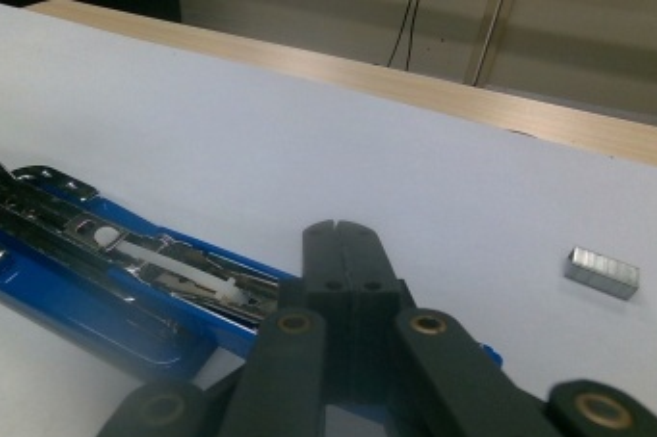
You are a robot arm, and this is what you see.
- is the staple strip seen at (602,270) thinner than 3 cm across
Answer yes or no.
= Yes
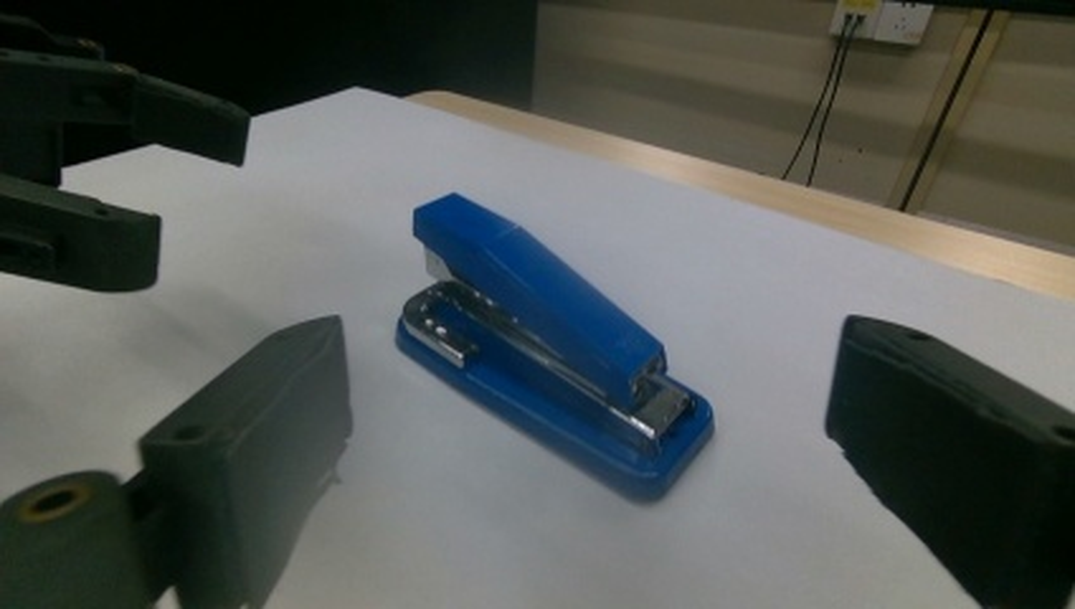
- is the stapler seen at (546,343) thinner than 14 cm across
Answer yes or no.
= Yes
